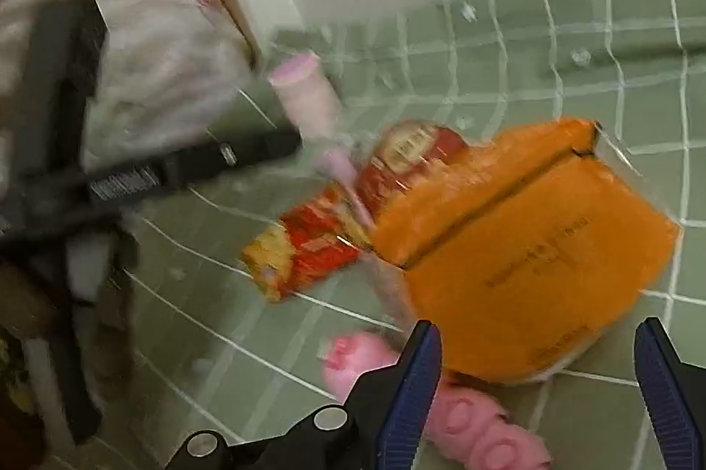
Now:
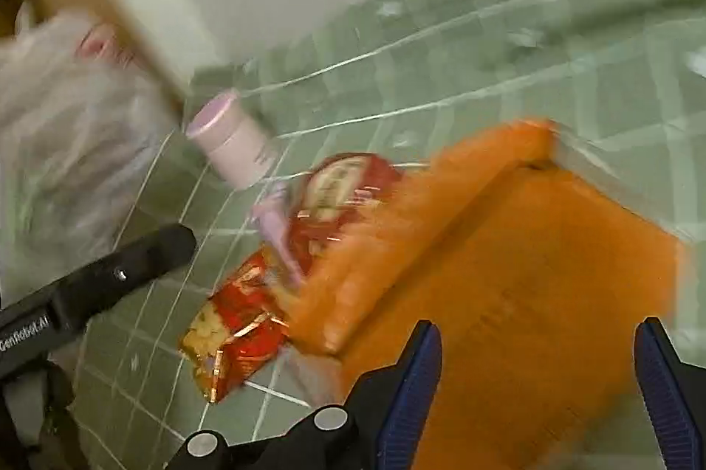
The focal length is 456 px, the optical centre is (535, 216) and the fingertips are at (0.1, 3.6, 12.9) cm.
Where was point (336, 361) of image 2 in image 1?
[402, 270]
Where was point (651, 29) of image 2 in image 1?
[680, 67]
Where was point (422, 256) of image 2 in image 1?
[482, 205]
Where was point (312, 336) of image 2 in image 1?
[387, 249]
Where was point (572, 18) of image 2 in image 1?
[618, 48]
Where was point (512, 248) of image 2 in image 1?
[555, 208]
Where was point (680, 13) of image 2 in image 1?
[705, 59]
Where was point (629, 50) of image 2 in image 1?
[656, 79]
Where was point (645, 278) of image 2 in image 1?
[648, 250]
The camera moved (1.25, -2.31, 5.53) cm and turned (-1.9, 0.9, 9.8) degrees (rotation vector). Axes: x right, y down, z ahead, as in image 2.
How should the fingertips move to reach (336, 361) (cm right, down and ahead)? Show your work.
In image 1: (402, 270)
Lens distortion: too large to triangulate
Depth by eye ~ 14.6 cm
Right of the camera ~ -7.1 cm
Down from the camera ~ 5.2 cm
From the fingertips = (right, down, depth) - fingertips = (-7.1, 5.2, 14.6) - (0.1, 3.6, 12.9) = (-7.2, 1.6, 1.7) cm
Between the fingers? no
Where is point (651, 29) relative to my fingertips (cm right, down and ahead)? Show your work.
In image 1: (680, 67)
Lens distortion: too large to triangulate
Depth by eye ~ 20.7 cm
Right of the camera ~ 5.7 cm
Down from the camera ~ -9.3 cm
From the fingertips = (right, down, depth) - fingertips = (5.7, -9.3, 20.7) - (0.1, 3.6, 12.9) = (5.6, -12.9, 7.8) cm
Between the fingers? no
